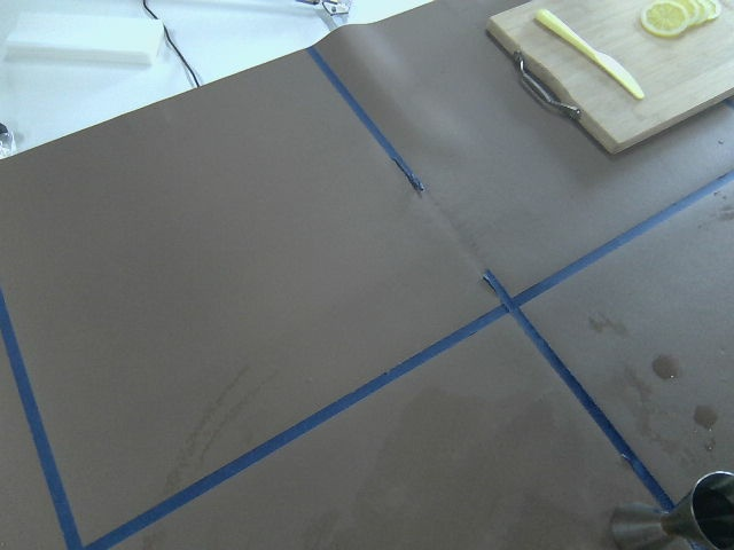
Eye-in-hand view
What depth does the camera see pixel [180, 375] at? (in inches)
approximately 18 in
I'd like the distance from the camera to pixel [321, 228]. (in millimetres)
approximately 531 mm
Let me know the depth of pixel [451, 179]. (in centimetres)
approximately 57 cm
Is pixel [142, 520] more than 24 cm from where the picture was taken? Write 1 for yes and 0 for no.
1
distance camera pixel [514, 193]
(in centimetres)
approximately 56 cm
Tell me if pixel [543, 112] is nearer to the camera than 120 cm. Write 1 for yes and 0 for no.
1
